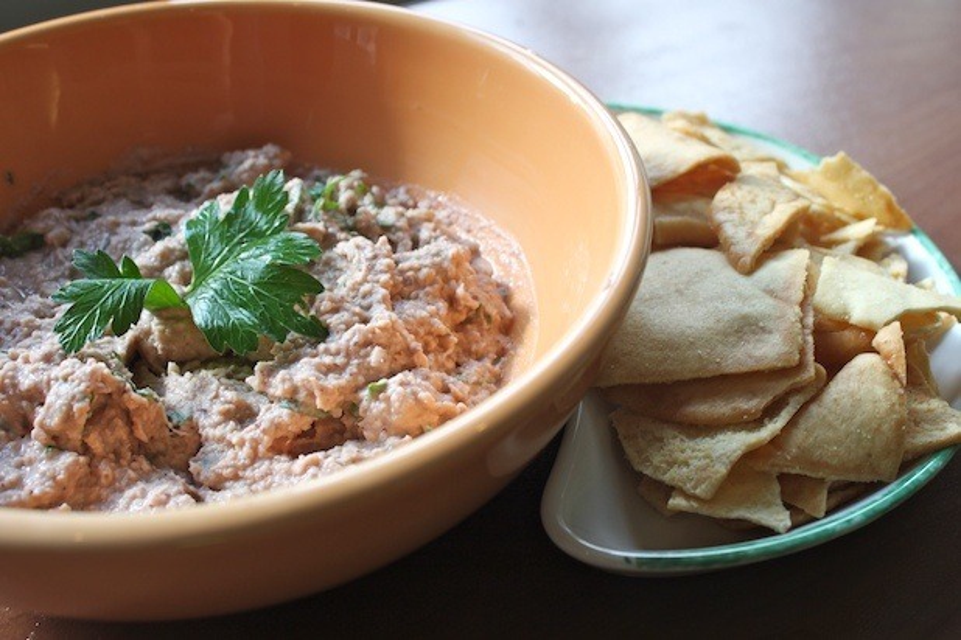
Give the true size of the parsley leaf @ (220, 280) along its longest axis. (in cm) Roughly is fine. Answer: 6
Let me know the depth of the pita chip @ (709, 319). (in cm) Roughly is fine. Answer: 36
